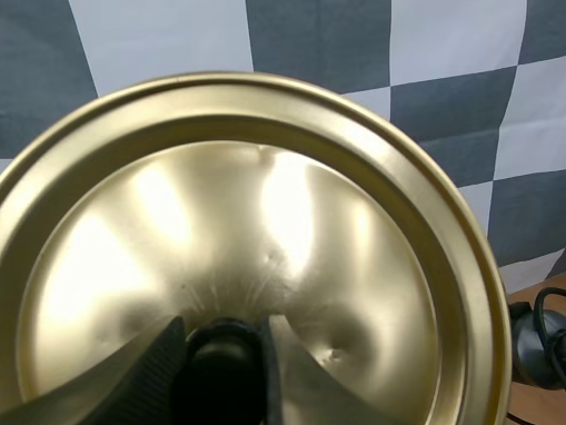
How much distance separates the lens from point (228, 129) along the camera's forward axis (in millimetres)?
152

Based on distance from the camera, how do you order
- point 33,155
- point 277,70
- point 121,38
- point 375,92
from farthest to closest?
point 375,92 > point 277,70 > point 121,38 > point 33,155

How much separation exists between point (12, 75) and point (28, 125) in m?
0.05

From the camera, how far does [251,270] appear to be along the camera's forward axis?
0.494 feet

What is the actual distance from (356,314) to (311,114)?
0.07 meters

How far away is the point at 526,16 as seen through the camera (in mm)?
502

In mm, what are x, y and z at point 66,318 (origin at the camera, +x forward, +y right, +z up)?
(146, -75, -37)

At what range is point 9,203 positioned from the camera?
0.14 metres

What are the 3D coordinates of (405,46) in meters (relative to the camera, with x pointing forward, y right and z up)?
(0.487, 0.136, 0.185)

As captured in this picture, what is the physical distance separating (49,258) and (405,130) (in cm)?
46.9

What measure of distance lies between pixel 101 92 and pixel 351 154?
0.35 meters

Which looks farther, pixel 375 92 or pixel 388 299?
pixel 375 92

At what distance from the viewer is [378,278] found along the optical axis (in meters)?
0.15

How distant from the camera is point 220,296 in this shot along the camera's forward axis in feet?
0.49

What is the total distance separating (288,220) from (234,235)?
20 mm

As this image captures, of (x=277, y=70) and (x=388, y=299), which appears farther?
(x=277, y=70)

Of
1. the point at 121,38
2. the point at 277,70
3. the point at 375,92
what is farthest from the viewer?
the point at 375,92

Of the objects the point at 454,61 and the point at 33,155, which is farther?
the point at 454,61

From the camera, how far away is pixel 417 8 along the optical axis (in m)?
0.47

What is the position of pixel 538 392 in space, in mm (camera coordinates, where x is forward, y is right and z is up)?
(590, 350, -246)

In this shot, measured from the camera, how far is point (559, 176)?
62.9 cm

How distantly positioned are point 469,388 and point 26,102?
425 mm

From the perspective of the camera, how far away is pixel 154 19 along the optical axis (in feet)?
1.33
